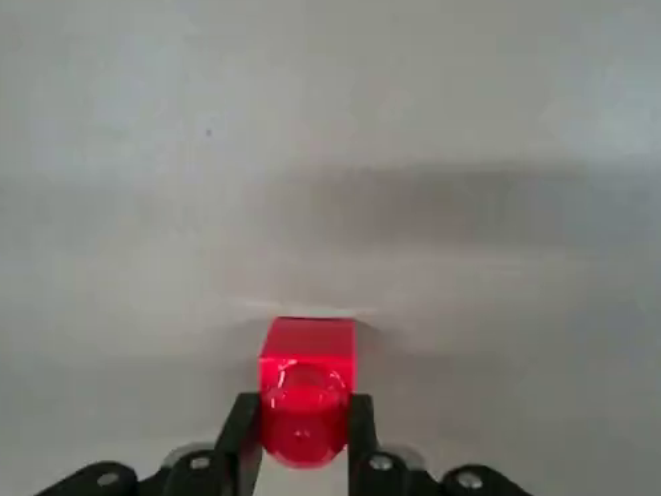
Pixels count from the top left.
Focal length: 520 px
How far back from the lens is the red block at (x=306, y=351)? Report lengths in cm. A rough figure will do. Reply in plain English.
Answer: About 16 cm.
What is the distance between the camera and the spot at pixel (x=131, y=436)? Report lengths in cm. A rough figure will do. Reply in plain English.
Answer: Its depth is about 20 cm.
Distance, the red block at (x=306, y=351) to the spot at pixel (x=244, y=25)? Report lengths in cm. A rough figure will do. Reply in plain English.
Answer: I get 11 cm.
